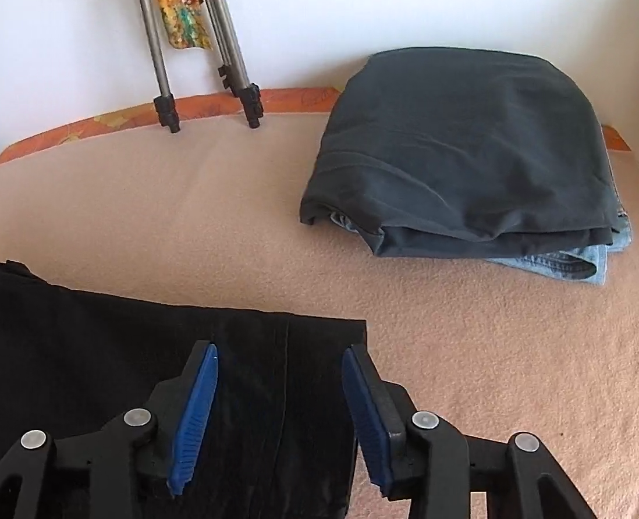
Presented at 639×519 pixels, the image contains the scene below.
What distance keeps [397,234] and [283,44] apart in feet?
1.099

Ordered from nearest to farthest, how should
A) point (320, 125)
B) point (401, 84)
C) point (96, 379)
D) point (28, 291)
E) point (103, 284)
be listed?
point (96, 379), point (28, 291), point (103, 284), point (401, 84), point (320, 125)

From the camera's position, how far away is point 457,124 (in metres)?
0.273

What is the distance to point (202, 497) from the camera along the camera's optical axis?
0.153 meters

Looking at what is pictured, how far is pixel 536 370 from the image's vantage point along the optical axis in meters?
0.211

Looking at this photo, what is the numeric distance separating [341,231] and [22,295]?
0.908 ft

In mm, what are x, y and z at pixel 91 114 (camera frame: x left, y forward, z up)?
(397, 506, 261)

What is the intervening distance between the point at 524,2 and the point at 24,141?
0.908 meters

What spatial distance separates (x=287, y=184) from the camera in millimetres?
333

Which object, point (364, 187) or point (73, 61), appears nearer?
point (364, 187)

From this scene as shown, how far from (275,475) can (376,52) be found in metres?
0.472

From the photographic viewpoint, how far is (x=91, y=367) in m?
0.195

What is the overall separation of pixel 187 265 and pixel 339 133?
0.585ft

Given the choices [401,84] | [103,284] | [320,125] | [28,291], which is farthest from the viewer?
[320,125]

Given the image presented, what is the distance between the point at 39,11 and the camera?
331 mm

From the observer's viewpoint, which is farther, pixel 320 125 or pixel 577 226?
pixel 320 125

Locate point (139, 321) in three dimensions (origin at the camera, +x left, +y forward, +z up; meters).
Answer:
(0.116, 0.211, -0.041)

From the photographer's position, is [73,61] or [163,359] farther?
[73,61]

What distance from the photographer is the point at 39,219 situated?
33.9cm

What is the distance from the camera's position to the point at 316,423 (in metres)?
0.174

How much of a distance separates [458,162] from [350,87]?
0.536ft

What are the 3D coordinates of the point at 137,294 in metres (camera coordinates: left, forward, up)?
(0.145, 0.260, -0.028)

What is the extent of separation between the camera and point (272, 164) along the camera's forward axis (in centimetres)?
35.2
